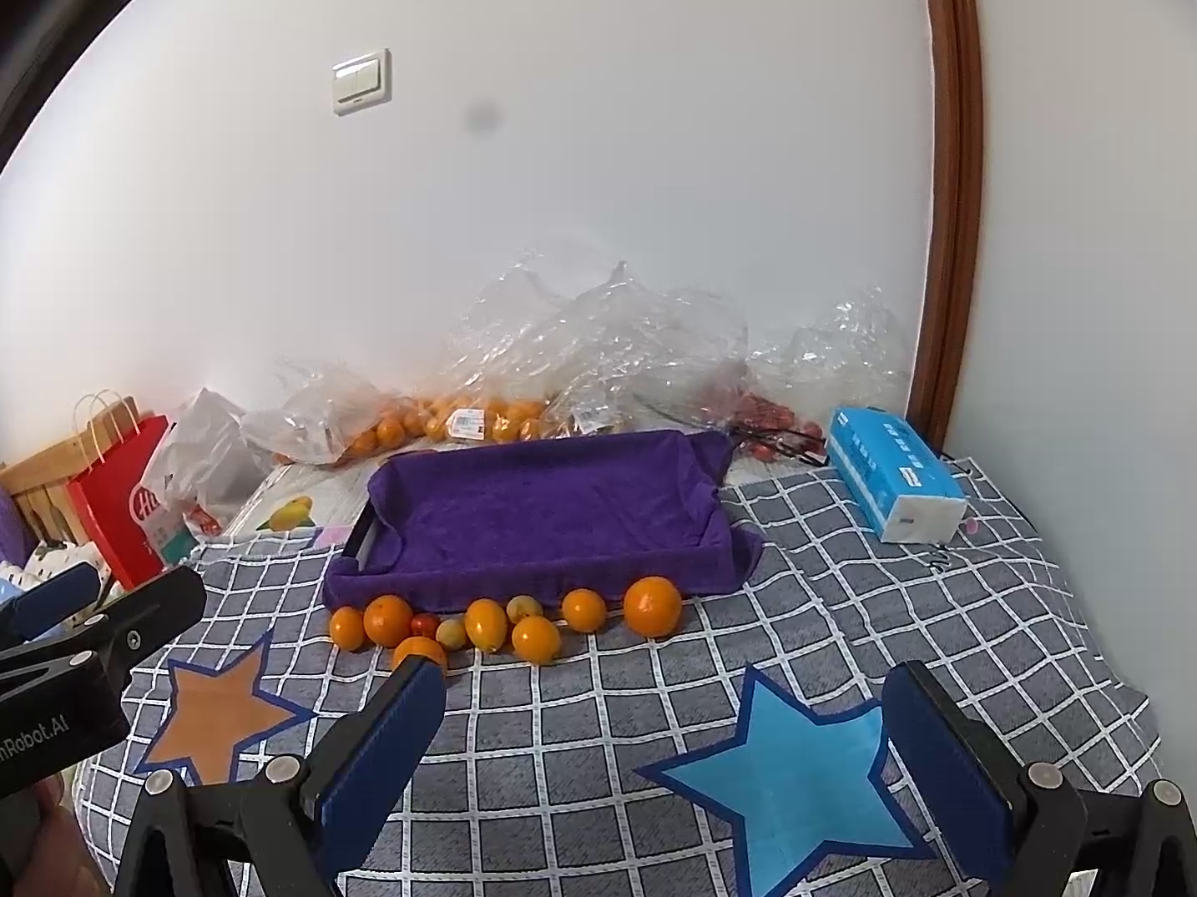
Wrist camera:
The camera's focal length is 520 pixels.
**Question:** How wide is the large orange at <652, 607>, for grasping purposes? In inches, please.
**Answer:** about 1.6 inches

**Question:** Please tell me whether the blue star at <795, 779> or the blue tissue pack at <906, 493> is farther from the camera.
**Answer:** the blue tissue pack

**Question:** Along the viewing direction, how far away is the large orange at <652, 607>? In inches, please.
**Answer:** about 13.7 inches

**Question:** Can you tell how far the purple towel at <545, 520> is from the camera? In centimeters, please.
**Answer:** about 47.4 centimeters

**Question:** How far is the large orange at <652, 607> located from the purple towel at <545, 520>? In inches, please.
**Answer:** about 6.8 inches

